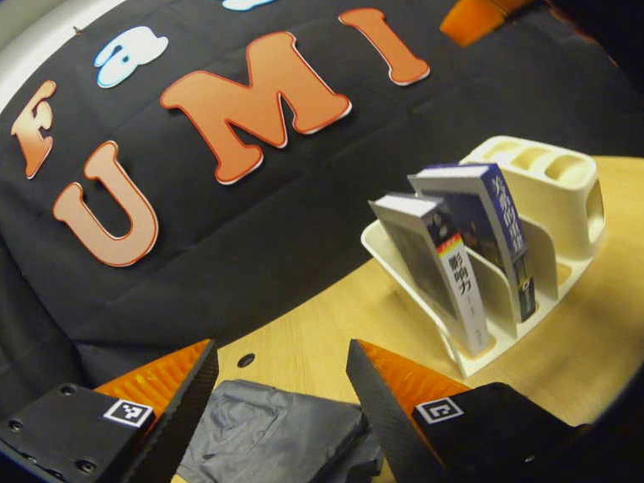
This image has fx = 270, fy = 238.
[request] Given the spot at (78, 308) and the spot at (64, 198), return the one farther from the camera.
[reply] The spot at (78, 308)
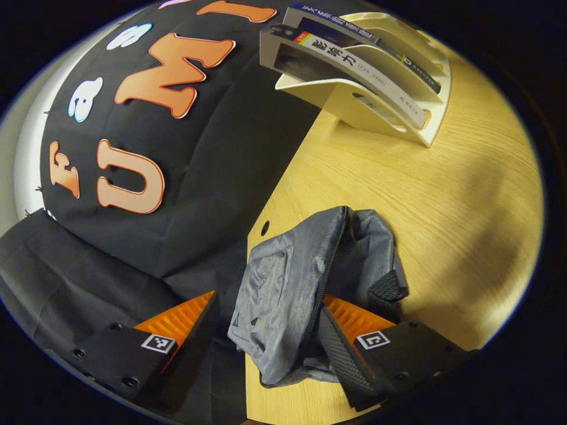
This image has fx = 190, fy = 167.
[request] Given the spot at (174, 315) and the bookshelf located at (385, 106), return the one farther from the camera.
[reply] The bookshelf located at (385, 106)
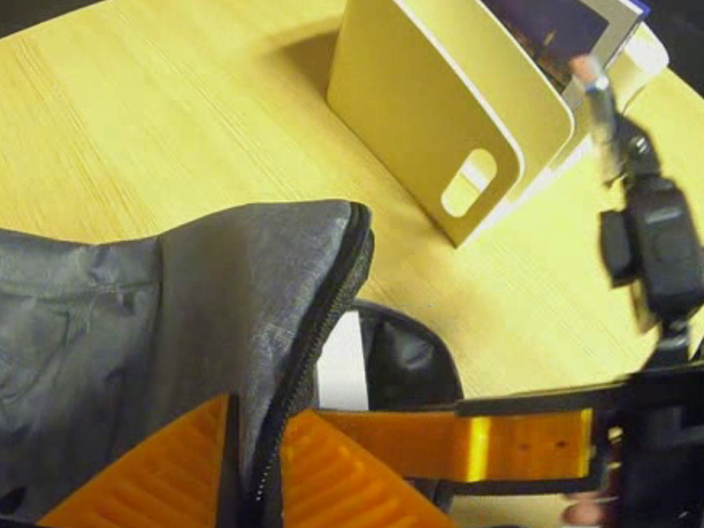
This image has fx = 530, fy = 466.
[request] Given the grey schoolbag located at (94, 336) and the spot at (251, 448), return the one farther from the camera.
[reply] The grey schoolbag located at (94, 336)
